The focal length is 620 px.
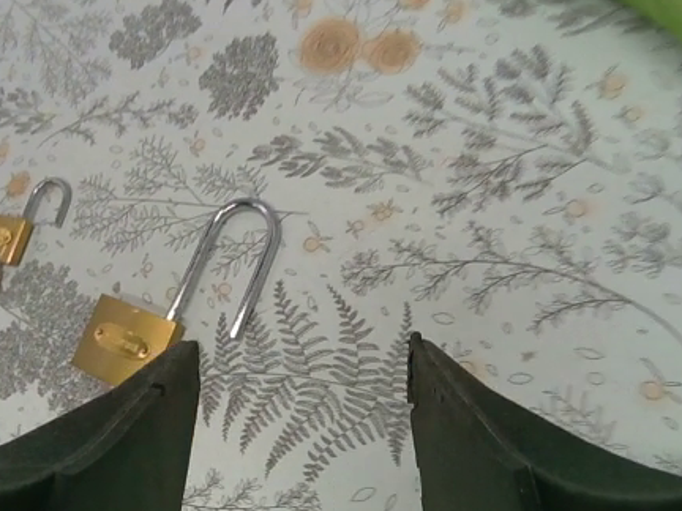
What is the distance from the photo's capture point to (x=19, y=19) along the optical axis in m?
0.488

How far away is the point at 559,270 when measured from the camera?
295 millimetres

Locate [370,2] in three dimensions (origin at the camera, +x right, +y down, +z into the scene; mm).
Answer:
(17, -154, 382)

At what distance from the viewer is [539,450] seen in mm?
85

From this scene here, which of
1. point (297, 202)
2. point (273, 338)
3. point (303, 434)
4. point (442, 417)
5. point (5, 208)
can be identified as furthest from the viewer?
point (5, 208)

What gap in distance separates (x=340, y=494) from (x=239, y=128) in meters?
0.221

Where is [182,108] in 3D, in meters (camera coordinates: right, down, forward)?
(-0.104, -0.096, 0.402)

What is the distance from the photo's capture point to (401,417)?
295 millimetres

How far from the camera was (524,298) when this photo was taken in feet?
0.971

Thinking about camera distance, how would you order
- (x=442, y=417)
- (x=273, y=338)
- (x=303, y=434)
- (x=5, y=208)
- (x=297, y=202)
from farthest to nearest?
1. (x=5, y=208)
2. (x=297, y=202)
3. (x=273, y=338)
4. (x=303, y=434)
5. (x=442, y=417)

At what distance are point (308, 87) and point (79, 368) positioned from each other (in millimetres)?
212

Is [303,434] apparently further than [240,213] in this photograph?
No

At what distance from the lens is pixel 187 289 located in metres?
0.352

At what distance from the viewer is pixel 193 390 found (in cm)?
14.0

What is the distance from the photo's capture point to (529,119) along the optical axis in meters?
0.325

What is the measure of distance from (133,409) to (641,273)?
0.252 m

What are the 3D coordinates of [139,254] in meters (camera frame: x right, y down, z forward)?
(-0.123, 0.000, 0.374)

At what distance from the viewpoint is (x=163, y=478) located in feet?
0.364

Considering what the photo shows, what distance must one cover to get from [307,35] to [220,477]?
10.45 inches

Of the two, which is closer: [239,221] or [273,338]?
[273,338]

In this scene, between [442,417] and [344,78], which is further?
[344,78]

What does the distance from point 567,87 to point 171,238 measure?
235mm

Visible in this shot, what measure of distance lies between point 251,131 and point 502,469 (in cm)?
32.5
